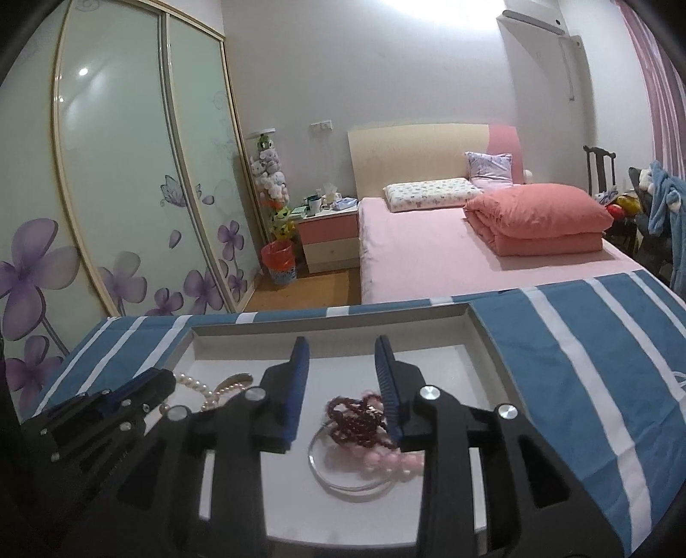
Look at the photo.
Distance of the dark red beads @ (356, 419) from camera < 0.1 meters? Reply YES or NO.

NO

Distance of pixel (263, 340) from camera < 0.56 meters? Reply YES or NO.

YES

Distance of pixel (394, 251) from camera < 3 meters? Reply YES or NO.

YES

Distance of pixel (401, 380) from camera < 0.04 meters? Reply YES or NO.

NO

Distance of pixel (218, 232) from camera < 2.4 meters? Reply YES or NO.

YES

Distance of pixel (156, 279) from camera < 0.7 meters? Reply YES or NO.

NO

